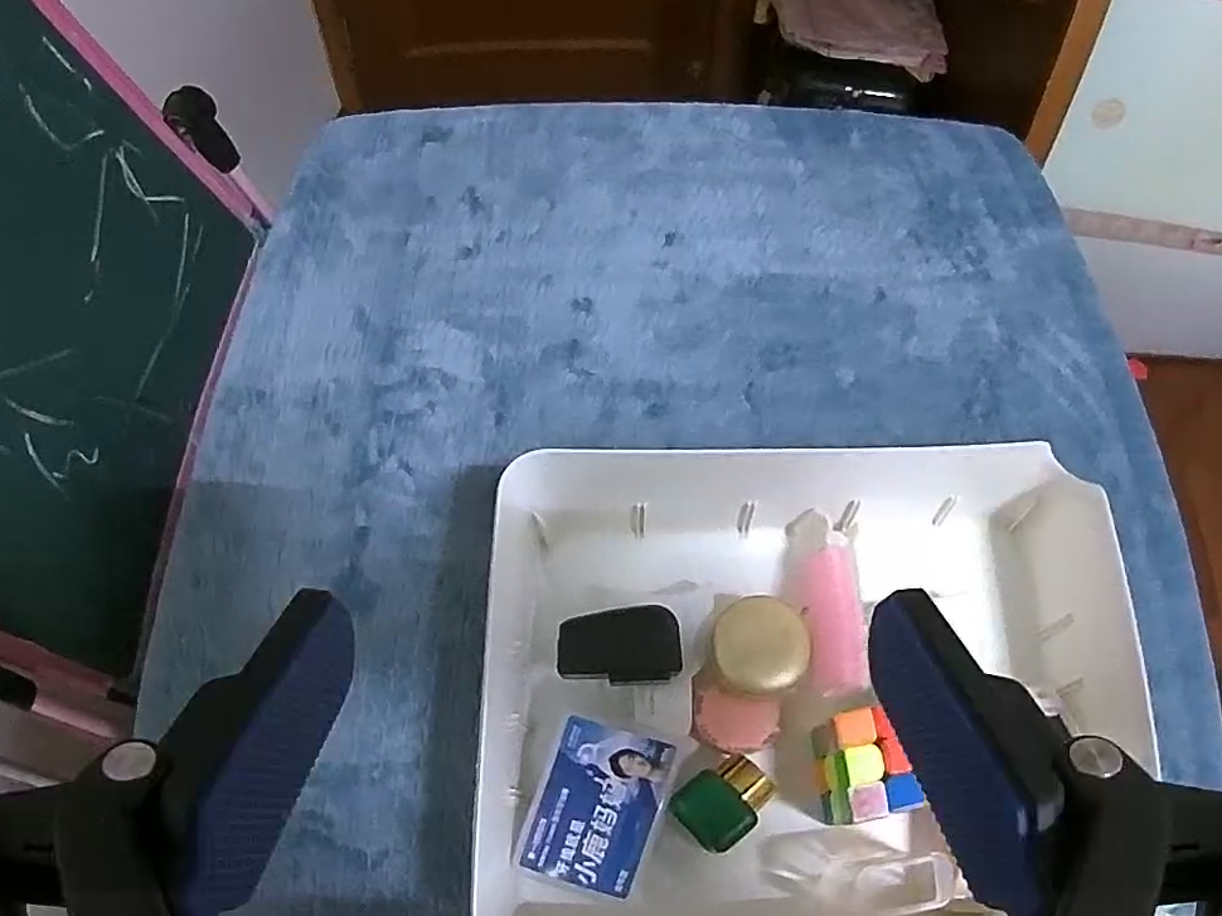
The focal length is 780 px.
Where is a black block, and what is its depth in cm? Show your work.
Pixel: (621, 645)
Endpoints: (557, 644), (680, 644)
Span in pixels = 680 − 557 = 123 px
Physical span ≈ 5.9 cm
Depth = focal length × physical span / span in pixels = 780 × 5.9 / 123 = 37.4 cm
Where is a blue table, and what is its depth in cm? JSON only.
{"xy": [665, 256], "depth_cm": 54.6}
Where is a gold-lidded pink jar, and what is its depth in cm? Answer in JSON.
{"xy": [757, 648], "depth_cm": 36.1}
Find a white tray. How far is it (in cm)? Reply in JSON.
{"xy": [777, 468], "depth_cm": 37.0}
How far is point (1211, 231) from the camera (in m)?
0.980
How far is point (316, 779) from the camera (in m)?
0.353
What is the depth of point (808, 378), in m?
0.485
